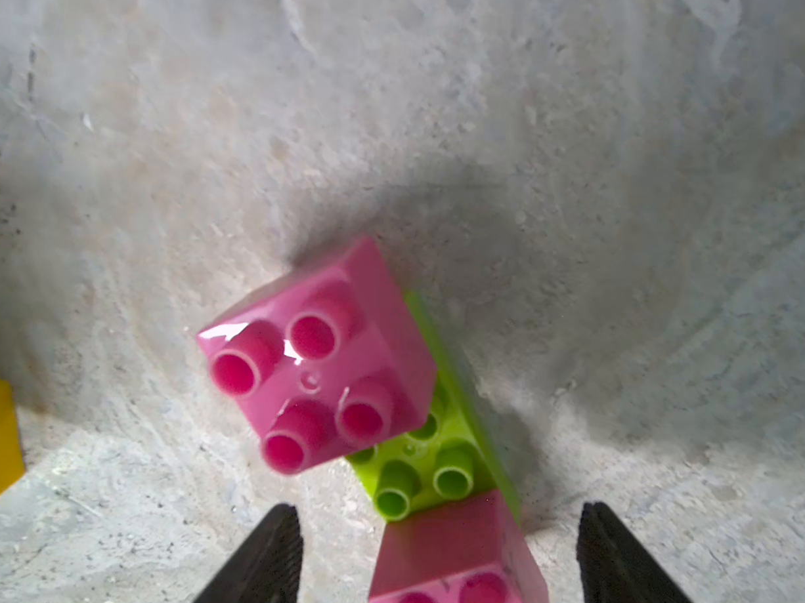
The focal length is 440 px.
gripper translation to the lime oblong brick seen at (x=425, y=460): 0.2 cm to the left; 0.7 cm up; 1.1 cm forward
